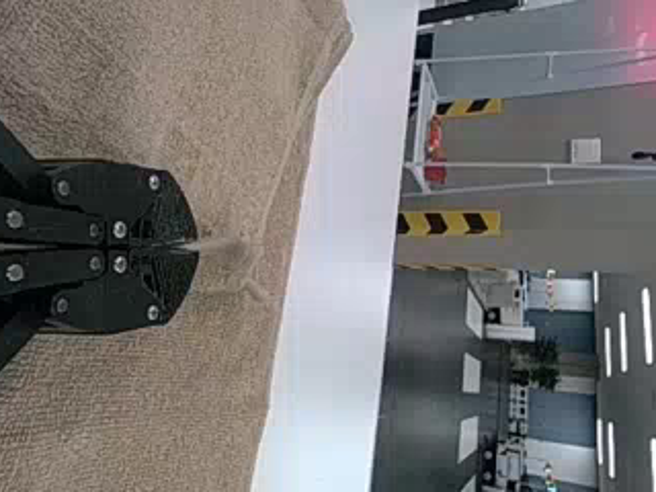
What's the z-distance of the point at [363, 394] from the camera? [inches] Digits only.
18.2
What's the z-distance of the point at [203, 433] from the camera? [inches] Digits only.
9.5
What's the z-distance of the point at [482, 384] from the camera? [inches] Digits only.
307.6
